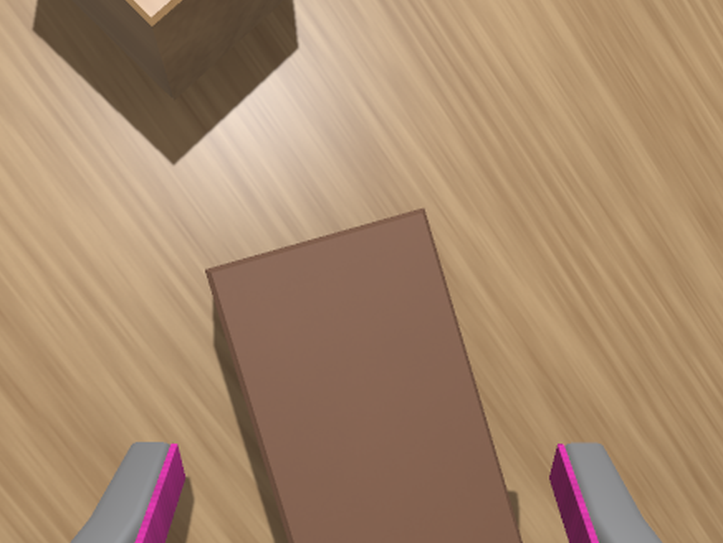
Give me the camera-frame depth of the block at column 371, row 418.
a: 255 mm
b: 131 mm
b
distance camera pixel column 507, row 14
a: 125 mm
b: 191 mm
b
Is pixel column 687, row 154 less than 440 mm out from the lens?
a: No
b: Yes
b
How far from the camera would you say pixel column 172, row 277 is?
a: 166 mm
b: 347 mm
a
